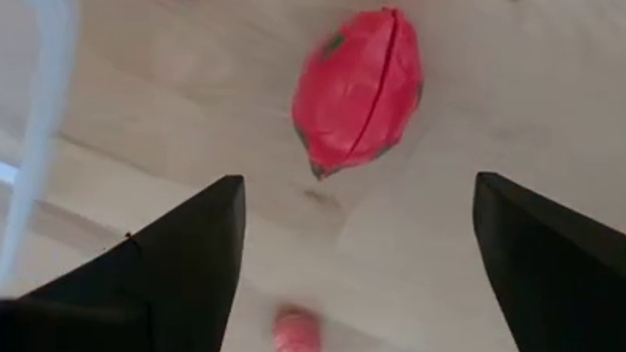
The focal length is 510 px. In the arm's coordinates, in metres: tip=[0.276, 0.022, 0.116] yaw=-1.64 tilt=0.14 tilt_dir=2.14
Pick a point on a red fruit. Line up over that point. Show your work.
Red fruit: at (360, 79)
Going straight down, the gripper lands at: (365, 58)
Gap right in the picture ~ -0.001 m
Gap up in the picture ~ -0.008 m
Picture right, in the arm's axes = (cos(yaw), sin(yaw)) = (cos(-1.64), sin(-1.64)) = (-0.069, -0.998)
Picture up, in the arm's axes = (-sin(yaw), cos(yaw)) = (0.998, -0.069)
Move = gap right * picture right + gap up * picture up = -0.001 * (-0.069, -0.998) + (-0.008) * (0.998, -0.069) = (-0.008, 0.002) m
New position = tip + move = (0.276, 0.022) + (-0.008, 0.002) = (0.268, 0.024) m
Length of the move = sqrt((-0.008)**2 + 0.002**2) = 0.008 m
Already lined up (within 0.02 m)? 0.008 < 0.02, so yes
